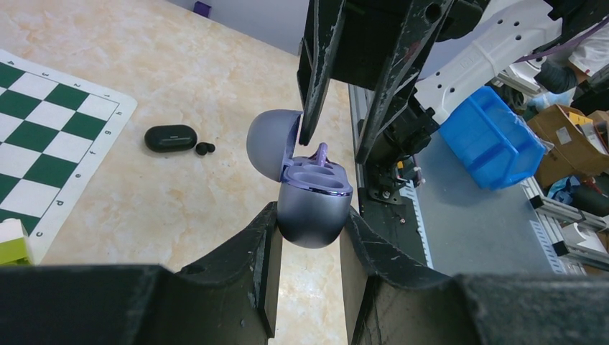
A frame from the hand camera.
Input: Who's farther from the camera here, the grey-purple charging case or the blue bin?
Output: blue bin
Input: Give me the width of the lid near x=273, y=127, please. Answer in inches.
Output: 0.7
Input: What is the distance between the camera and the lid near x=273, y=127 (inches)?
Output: 4.3
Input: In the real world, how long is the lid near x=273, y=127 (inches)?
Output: 1.0
